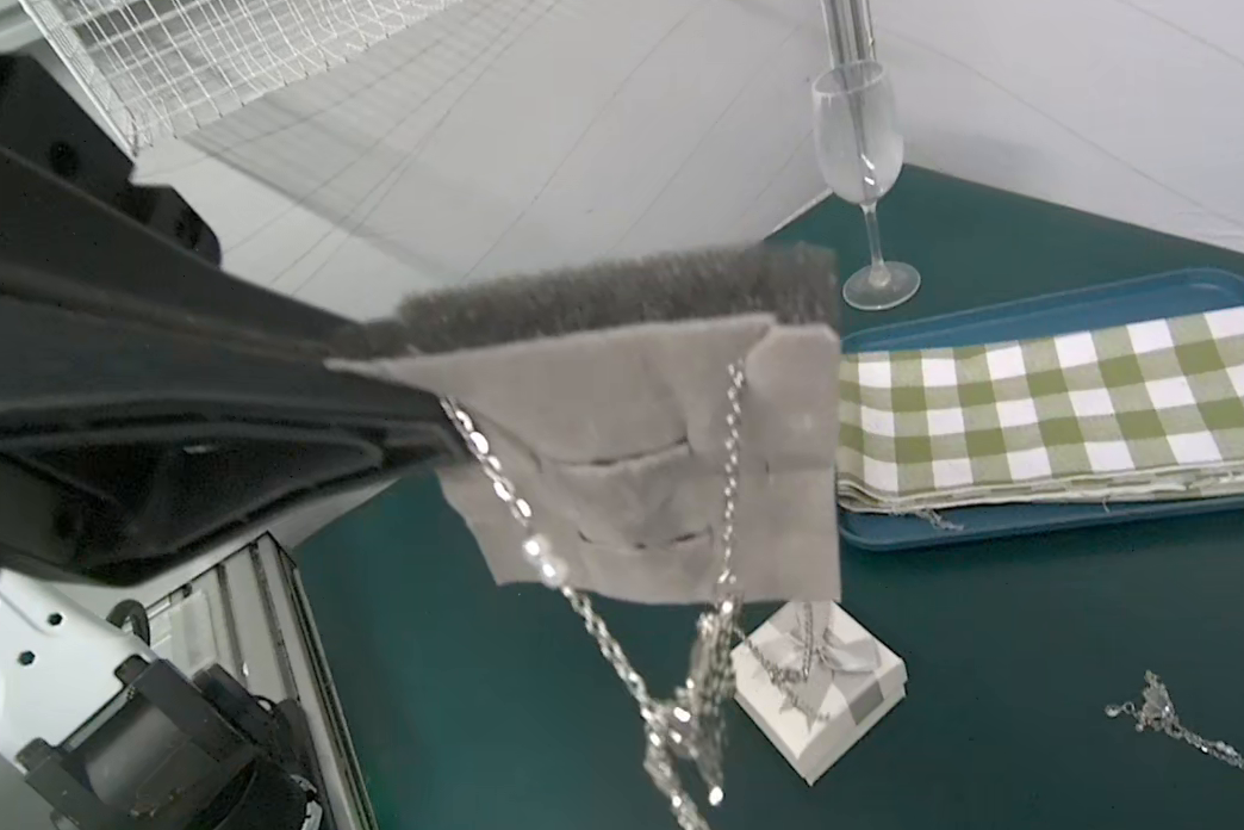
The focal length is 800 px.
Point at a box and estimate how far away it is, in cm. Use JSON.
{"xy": [854, 689], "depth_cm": 41.3}
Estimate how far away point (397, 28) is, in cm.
60.5
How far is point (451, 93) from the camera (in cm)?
67.0
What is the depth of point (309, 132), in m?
0.625
